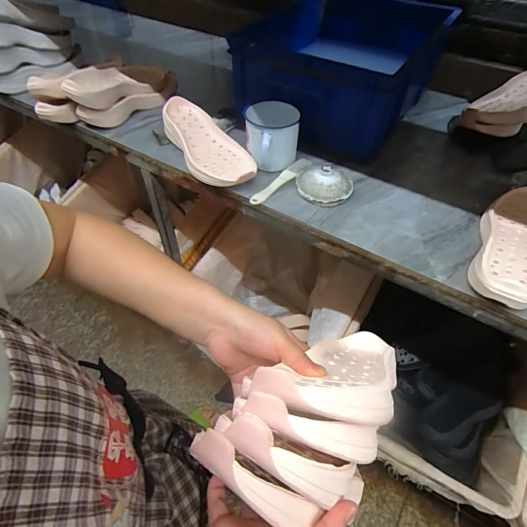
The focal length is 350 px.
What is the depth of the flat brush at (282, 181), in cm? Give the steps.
Edges: (251, 204), (307, 159)
Physical size parallel to the image plane ≈ 13.5 cm
Size in pixels = √((307 − 251)² + (204 − 159)²) = 72 px
Depth = focal length × physical size ÷ size in pixels = 350 × 13.5 ÷ 72 = 65.6 cm
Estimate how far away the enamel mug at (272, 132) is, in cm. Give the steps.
Edges: (272, 100), (272, 172)
Physical size parallel to the image plane ≈ 13.7 cm
Size in pixels = 172 − 100 = 72 px
Depth = focal length × physical size ÷ size in pixels = 350 × 13.7 ÷ 72 = 66.6 cm
